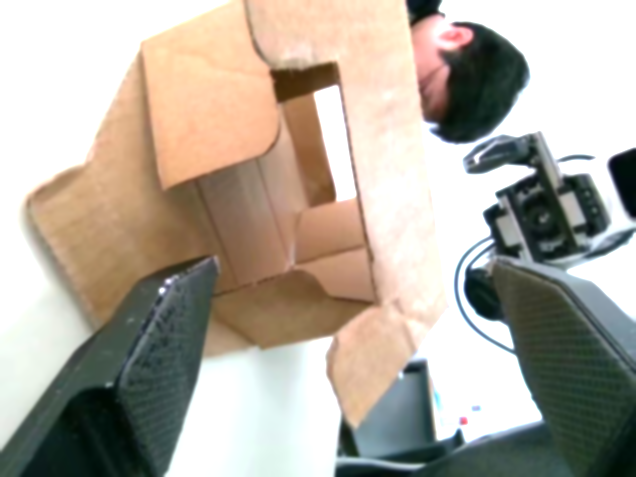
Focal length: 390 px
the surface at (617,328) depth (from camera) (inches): 2.5
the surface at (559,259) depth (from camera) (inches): 9.6
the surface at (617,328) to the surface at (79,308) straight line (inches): 4.1
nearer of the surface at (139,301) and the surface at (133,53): surface at (139,301)
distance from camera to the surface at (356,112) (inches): 3.4
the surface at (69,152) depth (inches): 3.6
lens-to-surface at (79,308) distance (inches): 3.4
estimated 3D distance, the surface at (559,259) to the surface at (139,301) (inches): 10.0
